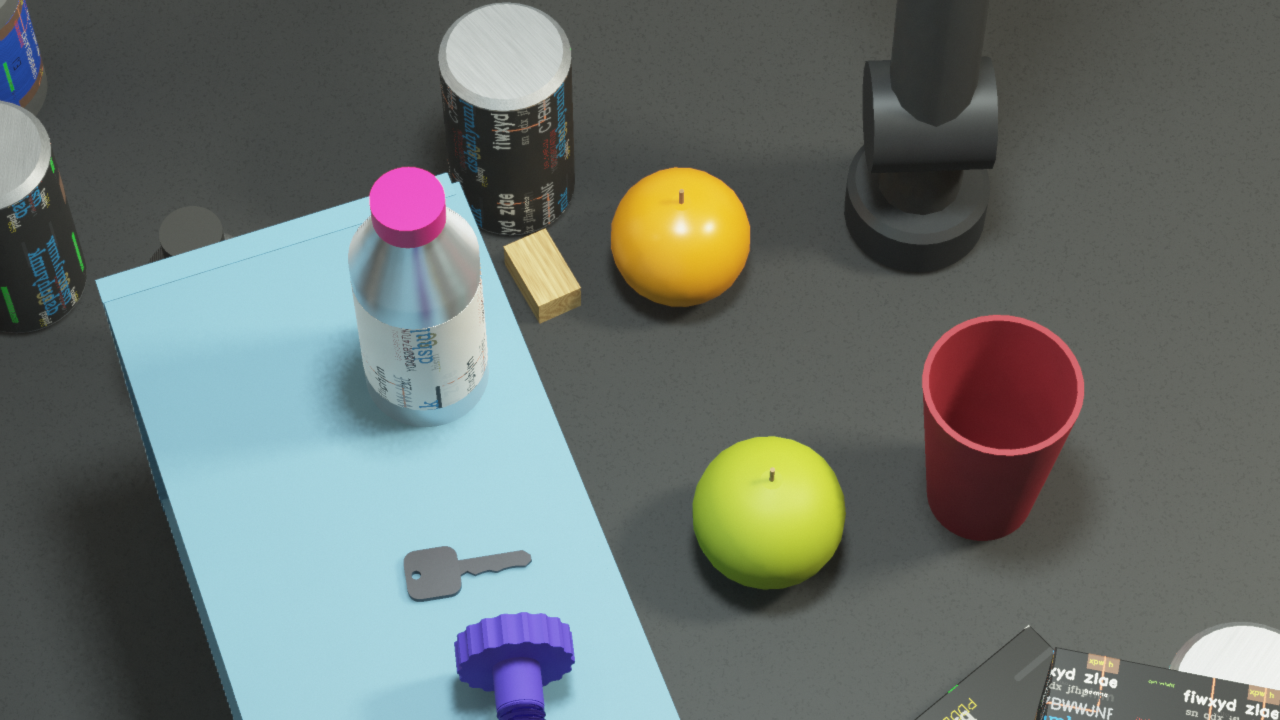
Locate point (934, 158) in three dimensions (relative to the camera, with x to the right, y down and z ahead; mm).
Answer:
(146, -100, 1503)

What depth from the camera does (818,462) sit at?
1460 millimetres

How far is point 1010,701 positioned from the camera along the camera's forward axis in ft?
4.658

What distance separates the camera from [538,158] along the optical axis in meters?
1.534

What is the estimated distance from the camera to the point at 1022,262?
1586mm

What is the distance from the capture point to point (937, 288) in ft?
5.177

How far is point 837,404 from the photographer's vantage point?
60.76 inches

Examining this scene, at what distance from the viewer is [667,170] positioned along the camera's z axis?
154.8 cm

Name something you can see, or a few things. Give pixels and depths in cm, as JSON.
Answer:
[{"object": "cup", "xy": [996, 408], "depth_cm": 149.7}, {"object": "can", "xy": [509, 116], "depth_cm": 149.5}]

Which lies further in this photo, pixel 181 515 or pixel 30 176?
pixel 30 176

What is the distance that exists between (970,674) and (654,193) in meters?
0.294

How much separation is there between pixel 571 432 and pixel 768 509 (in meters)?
0.140

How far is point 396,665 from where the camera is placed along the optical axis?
4.102ft

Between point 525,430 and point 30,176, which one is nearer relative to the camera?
point 525,430

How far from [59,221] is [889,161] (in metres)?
0.413

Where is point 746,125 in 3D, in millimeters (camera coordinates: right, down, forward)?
(57, -126, 1629)

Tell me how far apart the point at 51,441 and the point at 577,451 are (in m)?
0.266
